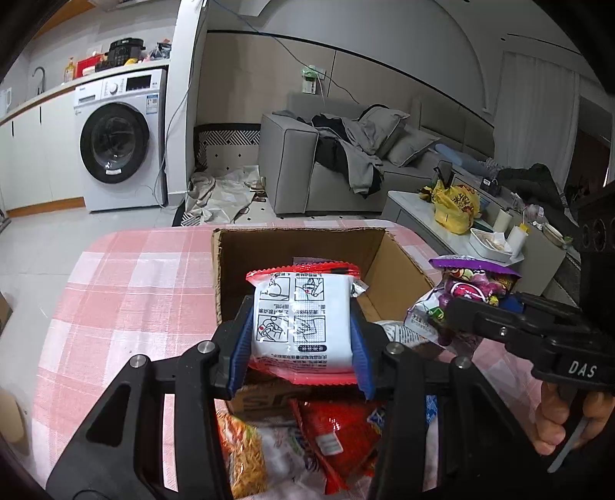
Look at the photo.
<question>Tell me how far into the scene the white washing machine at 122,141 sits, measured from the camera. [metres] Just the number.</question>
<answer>1.23</answer>
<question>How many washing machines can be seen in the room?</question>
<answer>One</answer>
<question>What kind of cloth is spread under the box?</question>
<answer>A pink and white checked cloth</answer>
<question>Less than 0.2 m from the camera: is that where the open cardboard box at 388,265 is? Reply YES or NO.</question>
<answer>NO</answer>
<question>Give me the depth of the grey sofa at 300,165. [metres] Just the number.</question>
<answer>1.25</answer>
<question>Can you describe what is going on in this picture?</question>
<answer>A black gripper holds a white and red package in front of an open cardboard box, with other colourful packets around it and a home interior behind.</answer>
